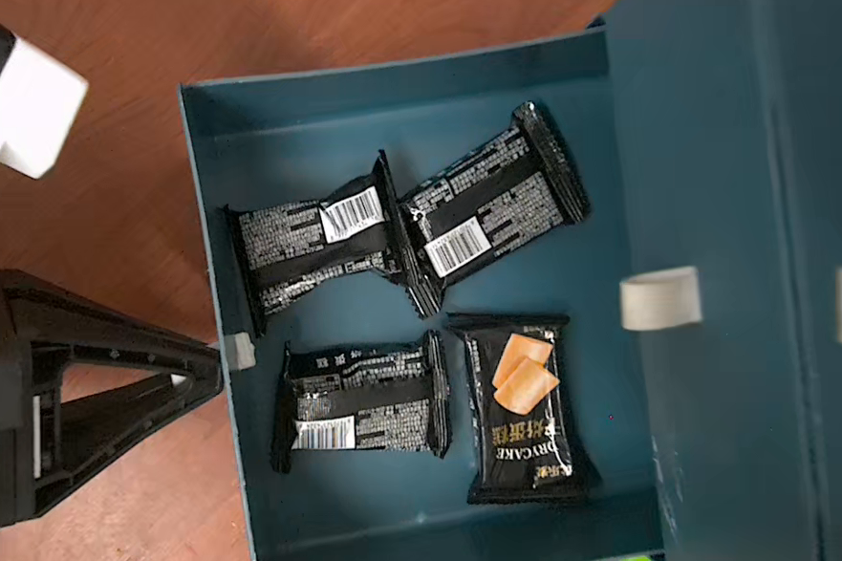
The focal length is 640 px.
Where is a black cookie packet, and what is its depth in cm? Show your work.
Pixel: (510, 192)
Edges: (417, 247), (567, 153)
Span in pixels = √((567 − 417)² + (247 − 153)²) = 177 px
Physical span ≈ 7.9 cm
Depth = focal length × physical span ÷ span in pixels = 640 × 7.9 ÷ 177 = 28.6 cm
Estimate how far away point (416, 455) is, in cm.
29.6
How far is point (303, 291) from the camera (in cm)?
28.2
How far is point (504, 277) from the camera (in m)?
0.296
